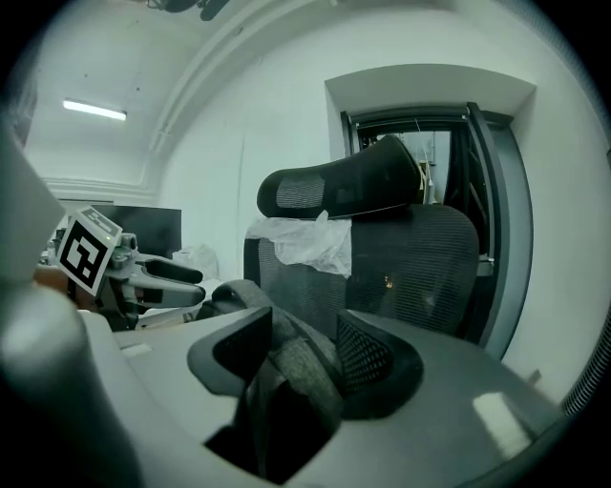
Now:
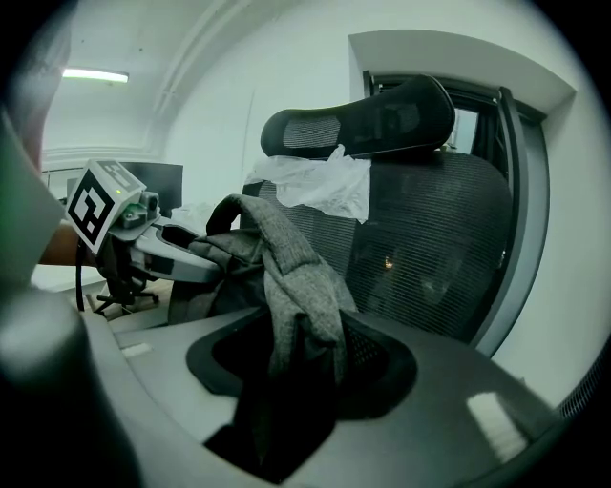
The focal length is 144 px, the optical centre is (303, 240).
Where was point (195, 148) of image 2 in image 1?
[192, 190]
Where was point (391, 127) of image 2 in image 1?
[367, 190]
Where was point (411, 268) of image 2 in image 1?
[391, 311]
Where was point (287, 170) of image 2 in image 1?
[282, 230]
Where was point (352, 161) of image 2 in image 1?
[335, 224]
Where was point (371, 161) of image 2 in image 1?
[352, 221]
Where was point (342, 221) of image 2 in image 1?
[331, 276]
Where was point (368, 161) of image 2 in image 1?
[349, 221]
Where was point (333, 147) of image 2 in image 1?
[319, 209]
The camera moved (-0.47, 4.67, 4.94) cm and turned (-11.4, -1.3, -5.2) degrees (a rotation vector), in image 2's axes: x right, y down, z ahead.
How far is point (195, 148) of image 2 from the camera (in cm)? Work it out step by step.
In image 1: (192, 190)
Lens distortion: too large to triangulate
Depth by eye ≈ 103.8 cm
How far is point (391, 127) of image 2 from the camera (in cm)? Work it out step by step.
In image 1: (367, 190)
Lens distortion: too large to triangulate
Depth by eye ≈ 16.2 cm
